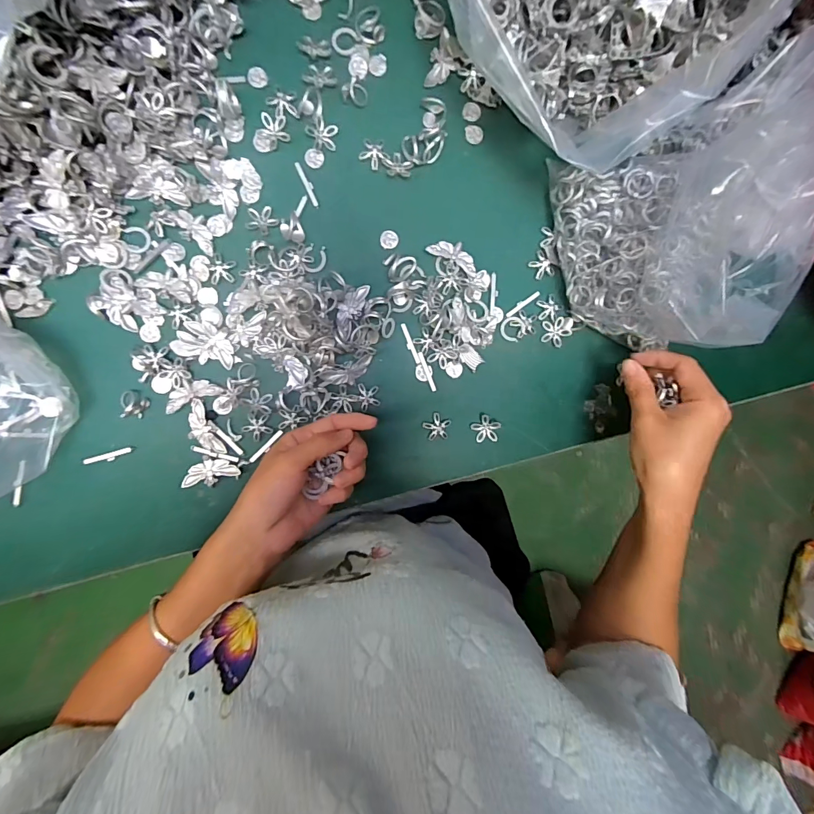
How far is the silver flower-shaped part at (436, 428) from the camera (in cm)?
37.2
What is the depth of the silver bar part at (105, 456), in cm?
33.9
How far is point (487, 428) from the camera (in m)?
0.37
